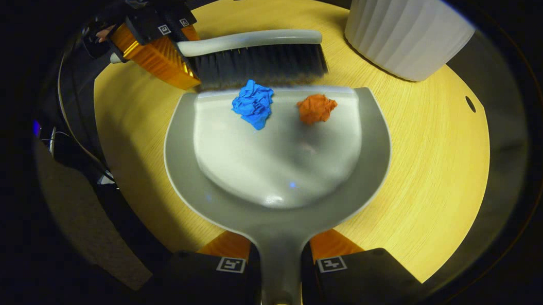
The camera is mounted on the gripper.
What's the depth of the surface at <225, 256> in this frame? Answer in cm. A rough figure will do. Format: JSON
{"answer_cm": 8}
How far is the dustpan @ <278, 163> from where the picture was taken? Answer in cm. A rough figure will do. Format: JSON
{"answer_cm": 16}
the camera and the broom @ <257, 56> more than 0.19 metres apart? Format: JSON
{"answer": false}
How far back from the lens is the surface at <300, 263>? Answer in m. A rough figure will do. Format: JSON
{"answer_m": 0.08}
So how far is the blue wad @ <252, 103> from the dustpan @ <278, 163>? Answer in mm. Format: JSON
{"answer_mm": 72}
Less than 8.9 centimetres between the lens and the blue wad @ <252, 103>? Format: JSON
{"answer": false}
